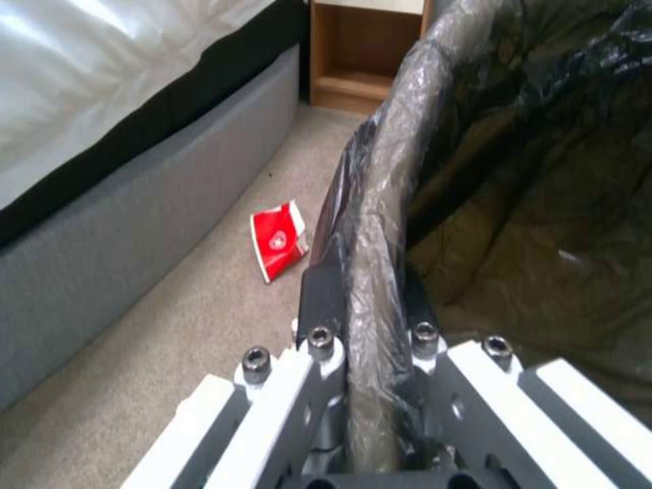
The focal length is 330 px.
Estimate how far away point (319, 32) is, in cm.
121.4
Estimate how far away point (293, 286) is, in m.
0.621
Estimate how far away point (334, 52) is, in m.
1.402
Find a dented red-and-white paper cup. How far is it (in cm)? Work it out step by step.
Location: (279, 240)
Edge pixels: (269, 209), (289, 266)
Size in the image = √((289 − 269)² + (266 − 209)²) = 60 px
Physical size ≈ 12.4 cm
Depth = focal length × physical size ÷ size in the image = 330 × 12.4 ÷ 60 = 68.2 cm
